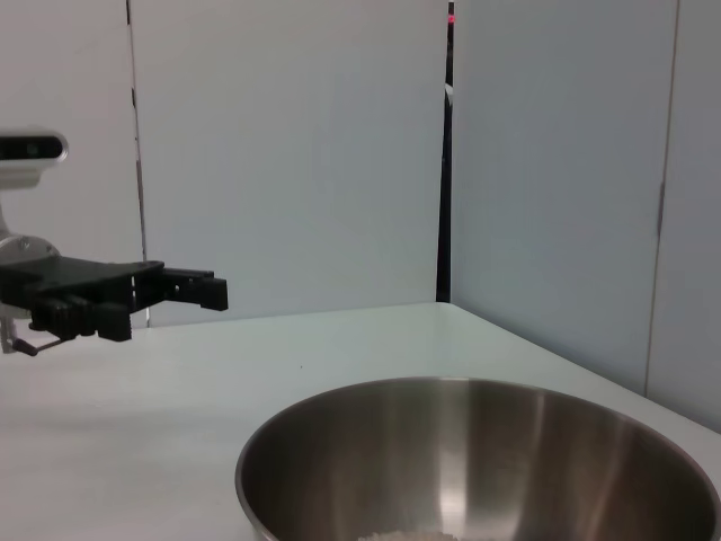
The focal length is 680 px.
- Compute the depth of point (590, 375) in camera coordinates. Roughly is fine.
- 722 millimeters
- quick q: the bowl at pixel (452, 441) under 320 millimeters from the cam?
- no
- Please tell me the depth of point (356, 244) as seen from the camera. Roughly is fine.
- 943 millimeters
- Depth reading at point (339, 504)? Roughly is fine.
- 390 millimeters
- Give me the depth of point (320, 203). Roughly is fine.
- 909 millimeters
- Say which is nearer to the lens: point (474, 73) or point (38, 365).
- point (38, 365)
